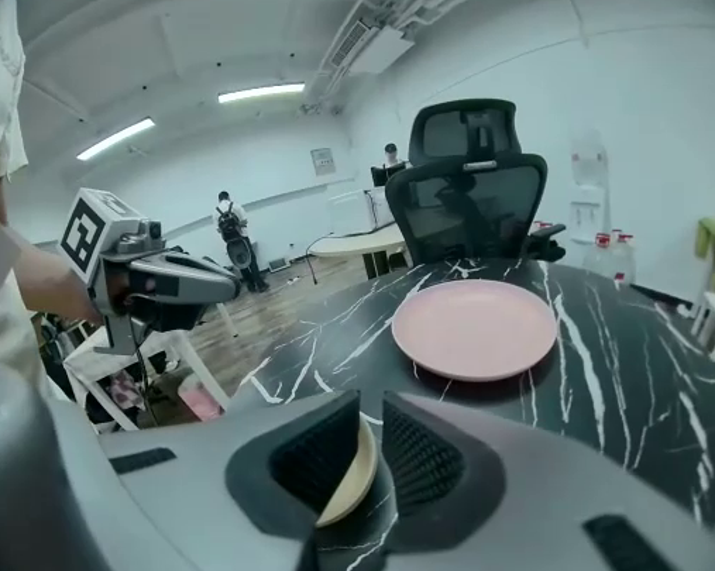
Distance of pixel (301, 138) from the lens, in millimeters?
3860 millimeters.

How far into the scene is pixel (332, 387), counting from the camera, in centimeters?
Depth: 28.5 centimeters.

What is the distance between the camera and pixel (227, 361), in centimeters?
Close to 172.0 centimeters.

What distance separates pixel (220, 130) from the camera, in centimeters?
It's about 320.5 centimeters away.

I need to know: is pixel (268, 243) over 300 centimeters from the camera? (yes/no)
Yes.

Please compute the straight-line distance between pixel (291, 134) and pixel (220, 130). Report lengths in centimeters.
It comes to 138.7 centimeters.

